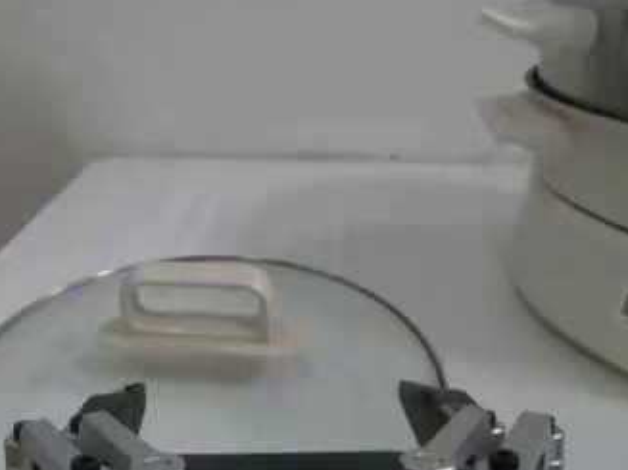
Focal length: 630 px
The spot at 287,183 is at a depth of 66.9 centimetres.
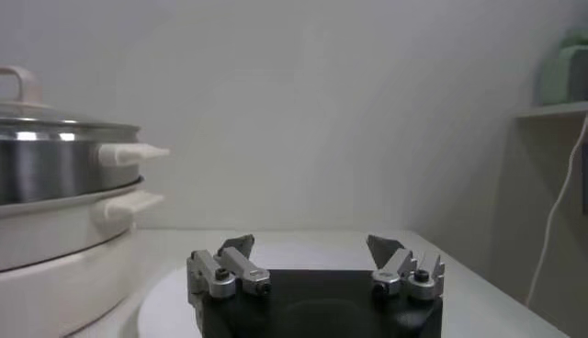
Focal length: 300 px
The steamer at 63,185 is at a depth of 28.1 centimetres.
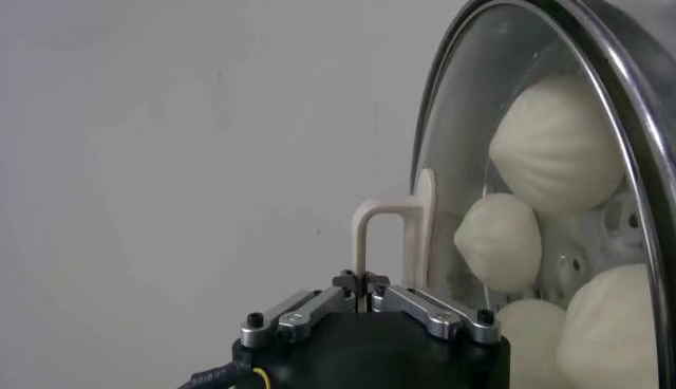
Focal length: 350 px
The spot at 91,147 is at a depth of 50.7 centimetres.
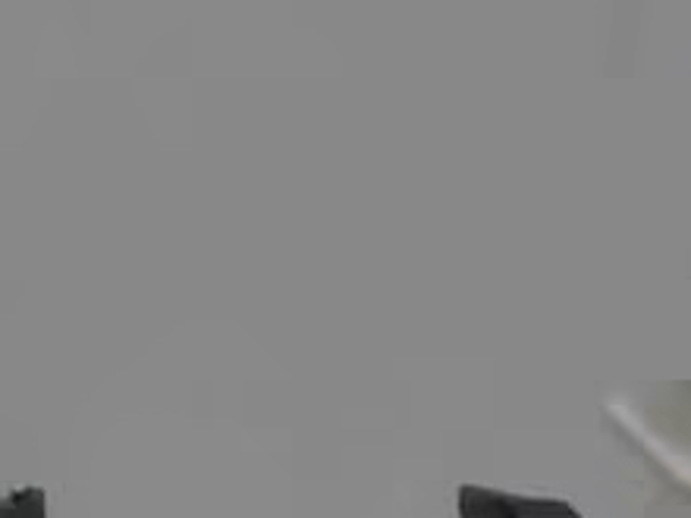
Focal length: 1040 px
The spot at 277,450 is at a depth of 64.5 centimetres.
